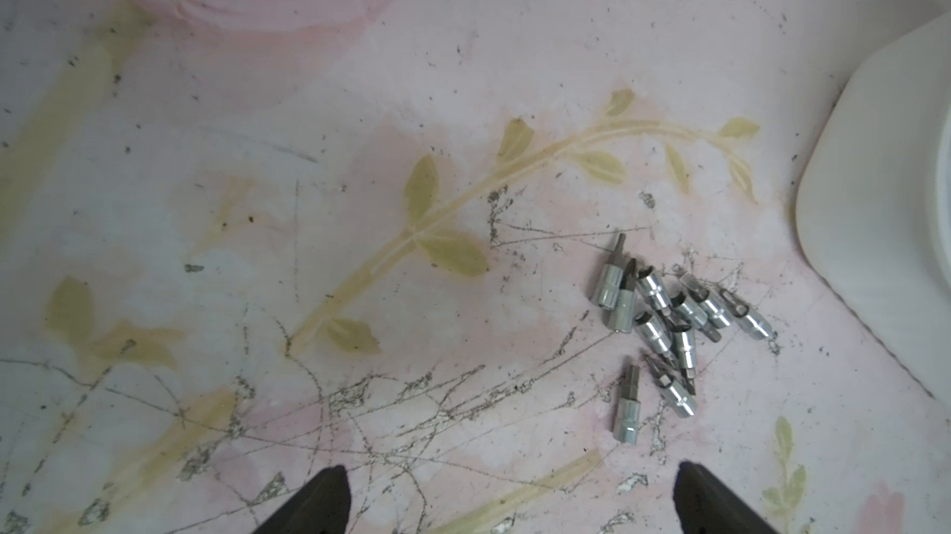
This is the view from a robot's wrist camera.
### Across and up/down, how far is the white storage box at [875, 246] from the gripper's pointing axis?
right by 6.6 inches; up by 1.0 inches

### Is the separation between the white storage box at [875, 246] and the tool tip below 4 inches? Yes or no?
no

